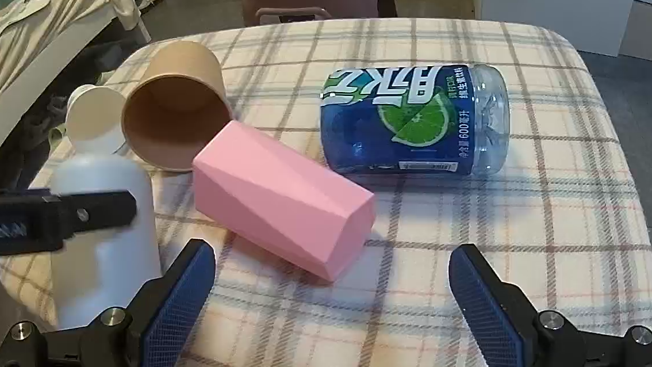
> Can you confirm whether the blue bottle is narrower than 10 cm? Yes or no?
Yes.
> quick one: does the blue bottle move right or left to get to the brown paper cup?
left
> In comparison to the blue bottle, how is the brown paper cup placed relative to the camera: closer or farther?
farther
